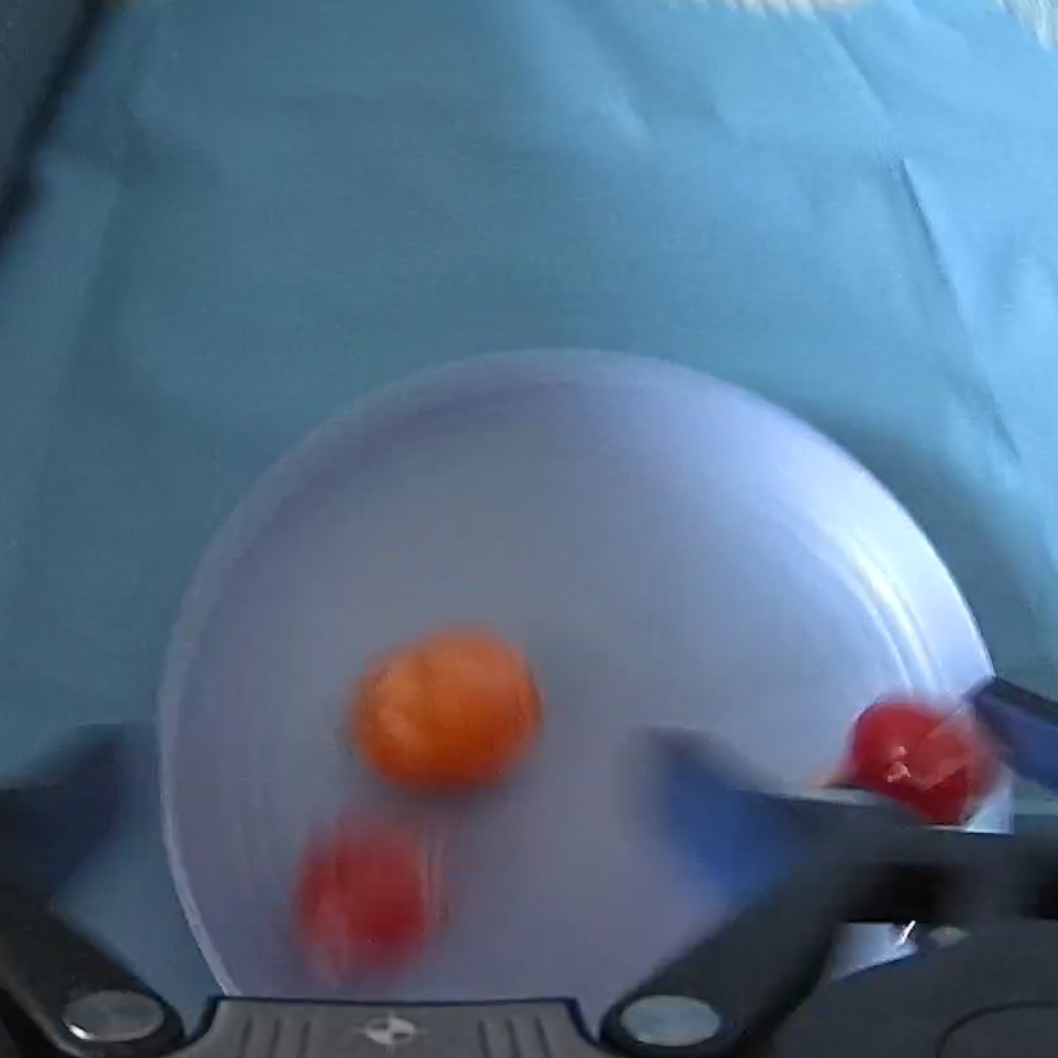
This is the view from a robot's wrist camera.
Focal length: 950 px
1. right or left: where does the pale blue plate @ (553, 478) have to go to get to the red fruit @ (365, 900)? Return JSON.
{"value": "left"}
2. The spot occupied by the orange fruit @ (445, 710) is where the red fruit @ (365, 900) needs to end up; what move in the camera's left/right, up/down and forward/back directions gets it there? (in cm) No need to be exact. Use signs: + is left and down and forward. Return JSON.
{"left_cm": -2, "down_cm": -3, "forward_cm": 2}
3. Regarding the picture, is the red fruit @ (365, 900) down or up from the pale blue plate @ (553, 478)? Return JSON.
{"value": "down"}
